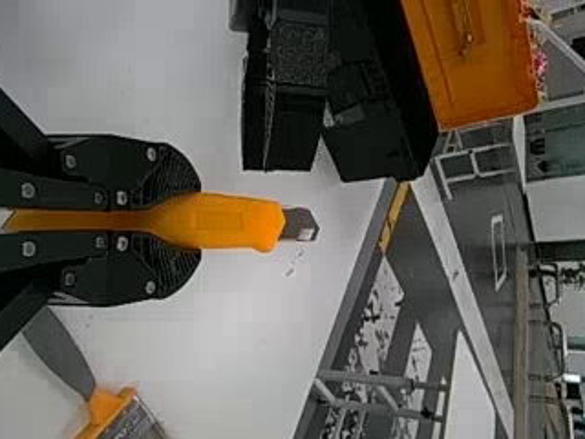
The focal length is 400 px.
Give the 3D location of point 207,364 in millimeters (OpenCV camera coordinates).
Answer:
(-91, 157, 436)

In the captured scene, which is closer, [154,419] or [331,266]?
[154,419]

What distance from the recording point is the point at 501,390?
5.160 metres

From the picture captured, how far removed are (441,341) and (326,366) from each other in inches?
73.87

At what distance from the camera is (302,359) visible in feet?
1.860

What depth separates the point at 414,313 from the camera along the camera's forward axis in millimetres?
2919

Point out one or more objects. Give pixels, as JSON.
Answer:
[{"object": "orange knife", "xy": [236, 222]}]

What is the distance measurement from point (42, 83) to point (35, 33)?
4.1cm

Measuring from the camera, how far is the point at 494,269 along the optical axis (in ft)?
18.056

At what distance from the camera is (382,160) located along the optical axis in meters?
0.640

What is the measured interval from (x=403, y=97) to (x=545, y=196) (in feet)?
29.616

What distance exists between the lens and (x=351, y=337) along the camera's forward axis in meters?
2.156

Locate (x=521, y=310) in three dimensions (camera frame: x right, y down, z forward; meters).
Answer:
(4.160, 1.646, 6.867)

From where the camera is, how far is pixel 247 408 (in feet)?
1.554

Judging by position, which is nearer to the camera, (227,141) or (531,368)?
(227,141)

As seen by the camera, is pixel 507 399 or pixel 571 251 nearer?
pixel 507 399

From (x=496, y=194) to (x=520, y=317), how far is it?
2258 millimetres

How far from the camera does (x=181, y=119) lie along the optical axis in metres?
0.447
